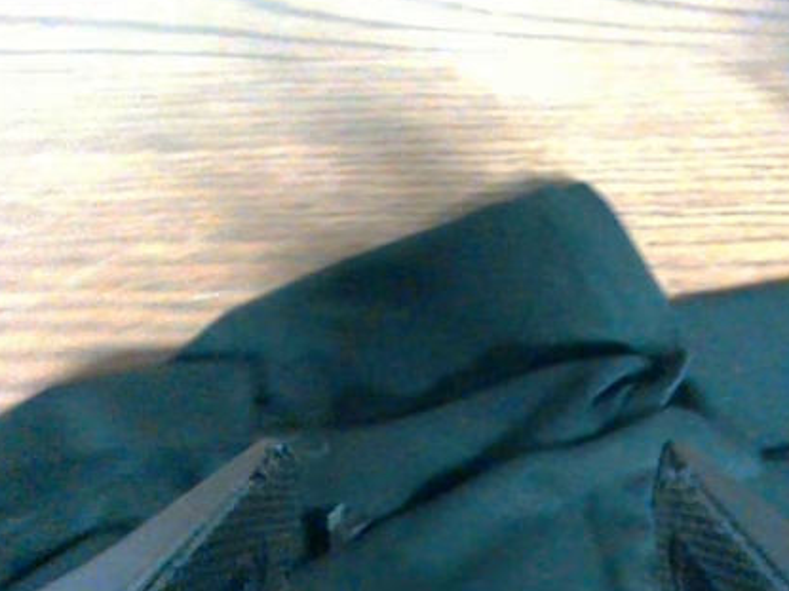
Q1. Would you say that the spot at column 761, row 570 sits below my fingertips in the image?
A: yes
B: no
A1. A

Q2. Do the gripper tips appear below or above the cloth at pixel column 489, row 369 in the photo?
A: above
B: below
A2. B

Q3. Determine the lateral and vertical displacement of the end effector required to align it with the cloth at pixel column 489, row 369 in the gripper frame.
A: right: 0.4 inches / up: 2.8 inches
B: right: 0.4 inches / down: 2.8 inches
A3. B

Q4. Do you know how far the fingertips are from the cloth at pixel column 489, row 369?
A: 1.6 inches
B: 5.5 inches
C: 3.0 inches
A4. B

